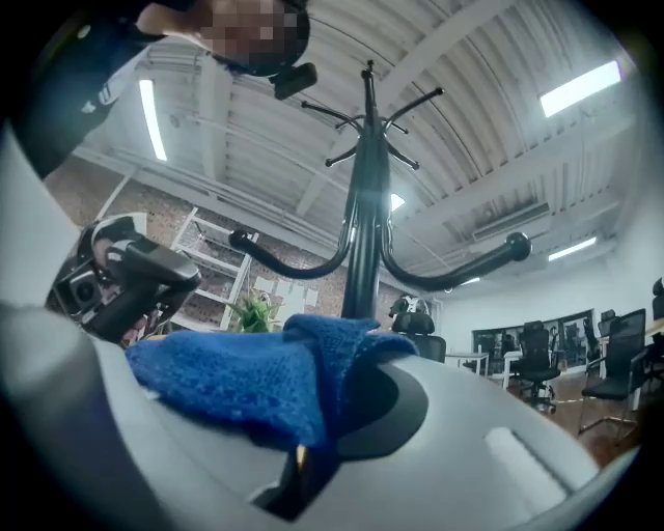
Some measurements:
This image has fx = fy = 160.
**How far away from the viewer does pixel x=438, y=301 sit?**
176.2 inches

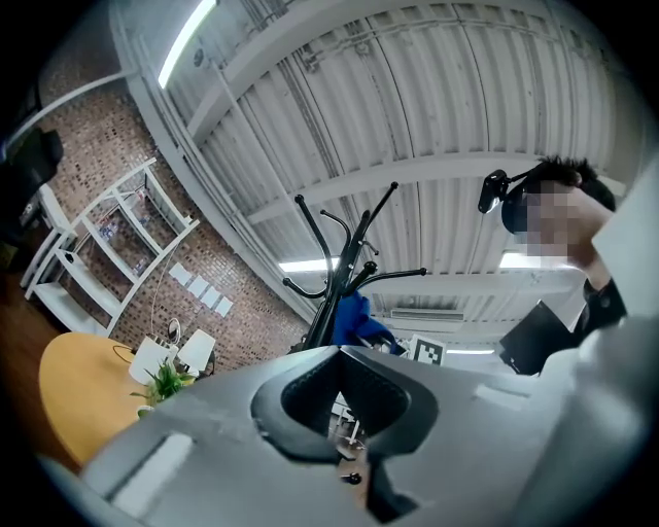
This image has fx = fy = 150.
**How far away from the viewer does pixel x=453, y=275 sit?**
82.0 inches

